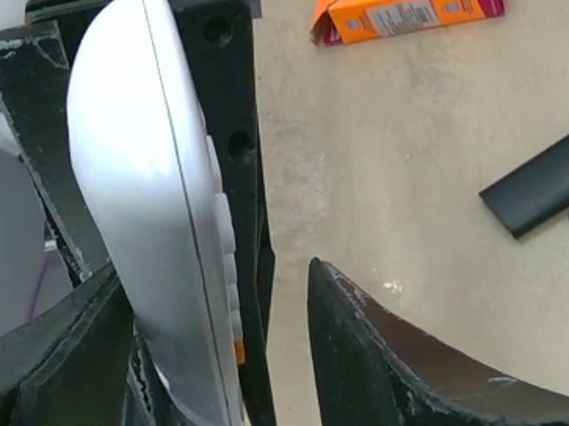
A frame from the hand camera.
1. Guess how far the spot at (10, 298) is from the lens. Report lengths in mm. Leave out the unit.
581
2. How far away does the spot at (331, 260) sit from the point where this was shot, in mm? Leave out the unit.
451
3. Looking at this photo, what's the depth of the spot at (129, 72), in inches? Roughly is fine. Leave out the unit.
3
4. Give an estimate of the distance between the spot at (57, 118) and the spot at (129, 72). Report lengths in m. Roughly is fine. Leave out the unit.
0.09
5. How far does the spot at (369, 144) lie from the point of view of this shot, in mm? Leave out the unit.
483
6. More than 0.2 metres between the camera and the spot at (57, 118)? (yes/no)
No.
